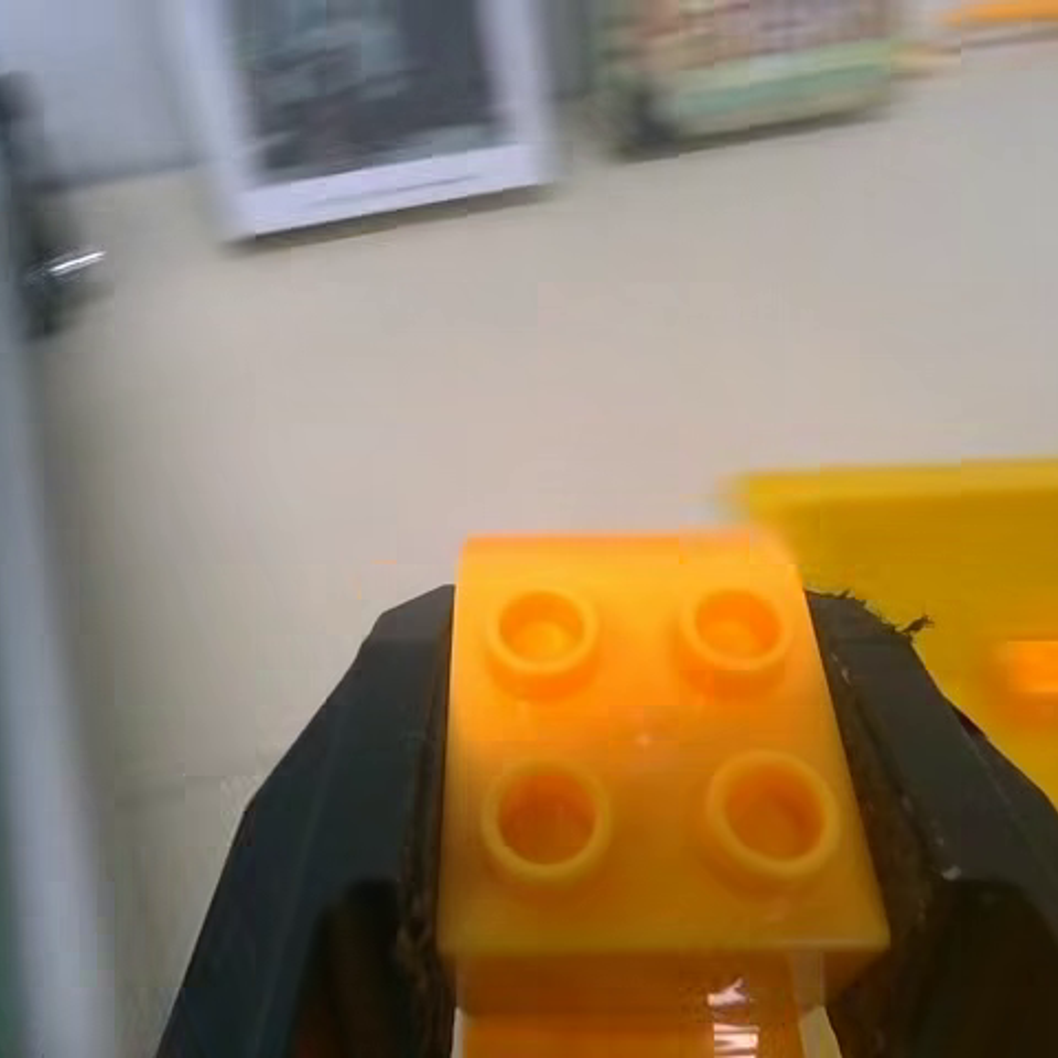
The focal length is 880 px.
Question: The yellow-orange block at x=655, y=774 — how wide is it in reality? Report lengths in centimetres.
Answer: 3.2 centimetres

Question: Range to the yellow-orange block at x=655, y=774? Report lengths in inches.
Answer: 2.7 inches

